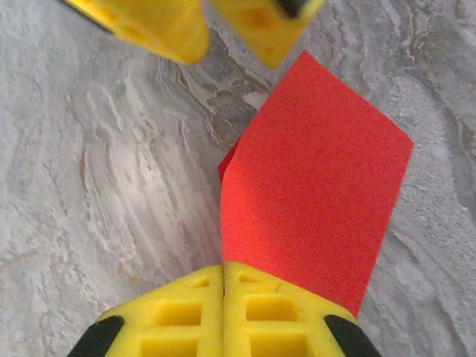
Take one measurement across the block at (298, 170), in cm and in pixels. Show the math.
Physical size ≈ 9.9 cm
Edges: (236, 145), (391, 209)
Size in pixels = √((391 − 236)² + (209 − 145)²) = 168 px
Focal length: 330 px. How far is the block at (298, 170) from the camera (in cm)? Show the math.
Depth = focal length × physical size / size in pixels = 330 × 9.9 / 168 = 19.4 cm
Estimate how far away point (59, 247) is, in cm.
15.3
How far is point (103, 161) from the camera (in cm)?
17.5
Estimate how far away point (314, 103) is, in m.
0.20
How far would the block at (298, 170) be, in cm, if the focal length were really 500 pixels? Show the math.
Depth = focal length × physical size / size in pixels = 500 × 9.9 / 168 = 29.5 cm
